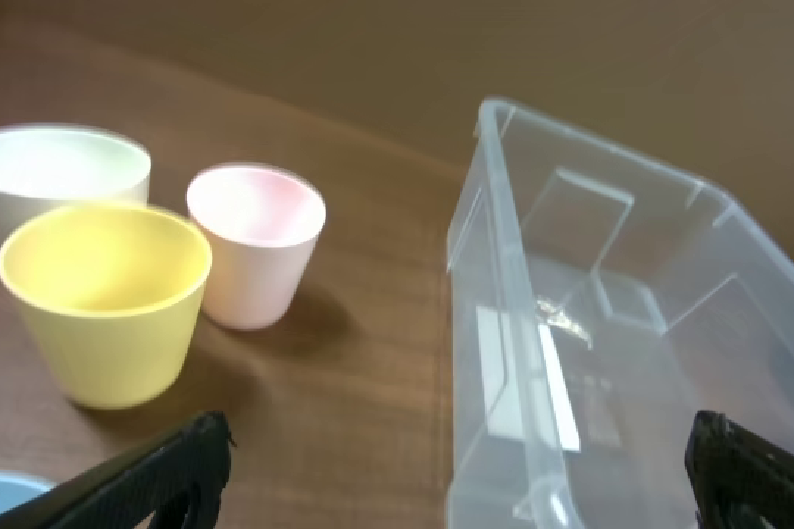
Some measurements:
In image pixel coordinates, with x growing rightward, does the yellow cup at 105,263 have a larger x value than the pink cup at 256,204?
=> no
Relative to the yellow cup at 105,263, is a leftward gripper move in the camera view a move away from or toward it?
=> toward
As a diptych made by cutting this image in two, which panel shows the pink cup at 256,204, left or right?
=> left
